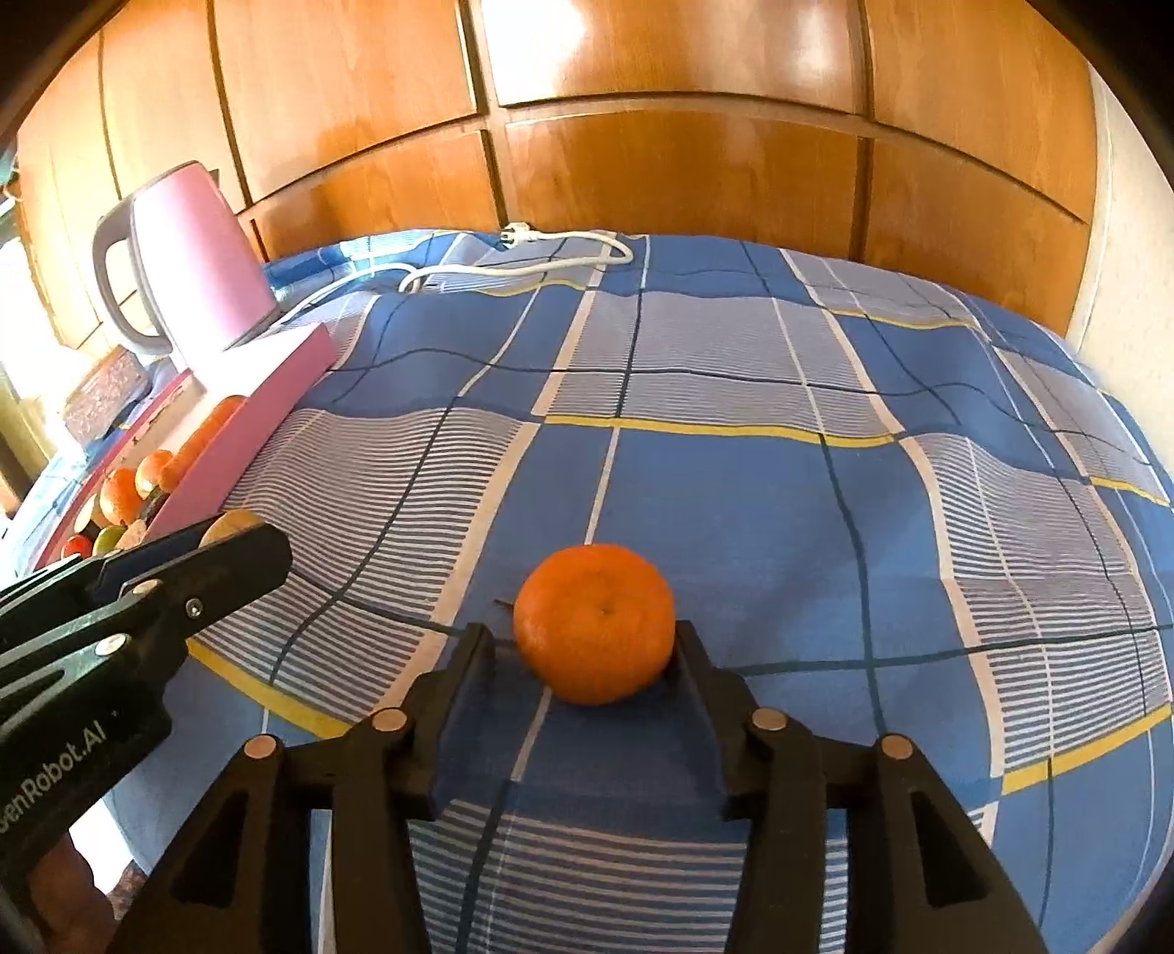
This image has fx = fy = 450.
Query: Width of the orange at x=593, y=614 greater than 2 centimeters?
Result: yes
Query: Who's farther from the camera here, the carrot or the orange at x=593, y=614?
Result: the carrot
